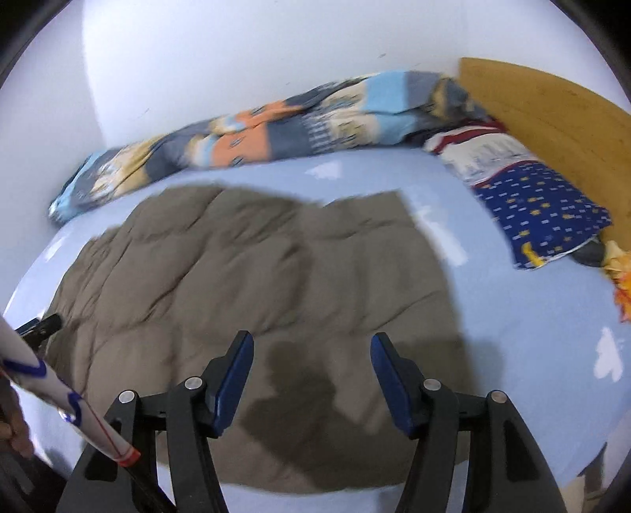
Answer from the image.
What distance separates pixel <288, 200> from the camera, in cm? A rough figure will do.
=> 26 cm from the camera.
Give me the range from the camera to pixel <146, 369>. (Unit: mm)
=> Close to 129 mm.
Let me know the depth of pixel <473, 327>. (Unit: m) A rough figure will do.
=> Close to 0.24 m.
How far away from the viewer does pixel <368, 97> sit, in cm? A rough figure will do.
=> Pixel <368, 97> sits about 56 cm away.
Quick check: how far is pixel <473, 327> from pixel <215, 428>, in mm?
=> Best guess: 290 mm.
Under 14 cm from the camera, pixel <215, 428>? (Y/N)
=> Y
